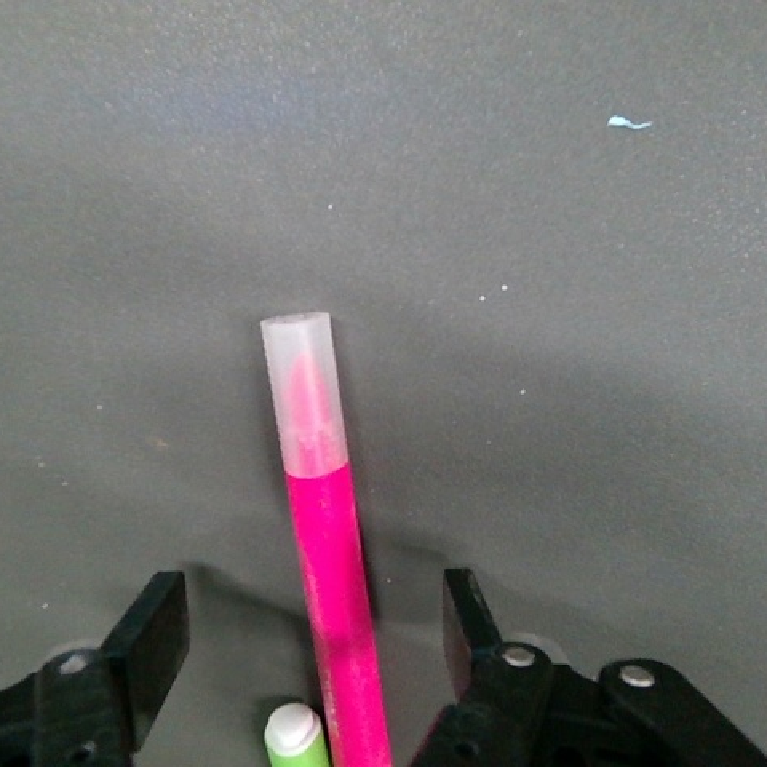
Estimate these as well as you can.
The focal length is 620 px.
camera view, up or down, to get the fingers pointed at the pink marker near (318,528) Answer: The gripper, to aim squarely at the pink marker near (318,528), must move in the image up.
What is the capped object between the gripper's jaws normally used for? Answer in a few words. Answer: Marking or highlighting text
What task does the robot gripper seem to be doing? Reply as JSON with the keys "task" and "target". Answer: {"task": "reaching to grasp an object", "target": "pink marker"}
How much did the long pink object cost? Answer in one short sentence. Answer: The photo doesn't show its price, so I can't tell.
